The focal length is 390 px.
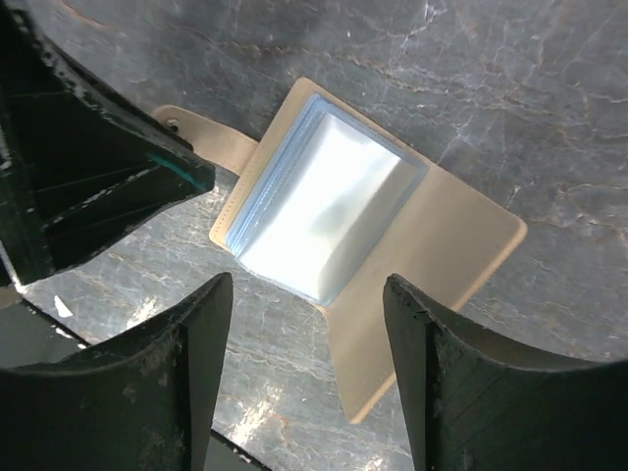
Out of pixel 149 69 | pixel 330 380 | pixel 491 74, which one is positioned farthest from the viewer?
pixel 330 380

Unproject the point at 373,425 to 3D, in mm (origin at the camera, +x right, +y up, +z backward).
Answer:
(39, -121, -245)

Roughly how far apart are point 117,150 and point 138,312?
14.5 cm

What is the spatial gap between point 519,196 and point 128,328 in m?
0.249

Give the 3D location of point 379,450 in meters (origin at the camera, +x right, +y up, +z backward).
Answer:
(0.044, -0.140, -0.250)

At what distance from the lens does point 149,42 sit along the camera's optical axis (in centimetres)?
20.4

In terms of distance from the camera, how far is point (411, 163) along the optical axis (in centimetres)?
19.5

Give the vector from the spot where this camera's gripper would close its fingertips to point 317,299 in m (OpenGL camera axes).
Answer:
(0.005, -0.018, -0.071)

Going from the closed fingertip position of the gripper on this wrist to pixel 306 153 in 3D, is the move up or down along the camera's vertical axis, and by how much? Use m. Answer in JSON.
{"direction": "up", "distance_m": 0.060}

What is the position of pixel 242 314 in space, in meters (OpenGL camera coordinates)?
(-0.043, -0.048, -0.238)

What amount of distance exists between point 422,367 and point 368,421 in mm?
168

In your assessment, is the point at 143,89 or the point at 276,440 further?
the point at 276,440

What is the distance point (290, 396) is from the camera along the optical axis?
0.249 m

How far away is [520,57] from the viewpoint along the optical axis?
18.1cm

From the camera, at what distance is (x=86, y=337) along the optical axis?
0.260m

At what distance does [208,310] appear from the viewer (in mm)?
115

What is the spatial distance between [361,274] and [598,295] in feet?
0.417

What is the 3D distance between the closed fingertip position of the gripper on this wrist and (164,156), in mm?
75

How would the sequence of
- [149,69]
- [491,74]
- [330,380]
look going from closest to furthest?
[491,74] < [149,69] < [330,380]

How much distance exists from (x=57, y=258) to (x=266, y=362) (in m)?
0.145

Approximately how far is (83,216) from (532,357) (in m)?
0.146

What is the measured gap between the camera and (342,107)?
198 mm

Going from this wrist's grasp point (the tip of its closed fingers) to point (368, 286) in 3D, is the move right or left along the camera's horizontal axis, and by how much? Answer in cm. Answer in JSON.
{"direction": "right", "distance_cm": 3.1}

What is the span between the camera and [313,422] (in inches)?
9.89

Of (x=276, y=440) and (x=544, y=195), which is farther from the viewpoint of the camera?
(x=276, y=440)

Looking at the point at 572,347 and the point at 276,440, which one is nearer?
the point at 572,347

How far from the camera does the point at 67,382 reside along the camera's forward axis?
0.049 meters
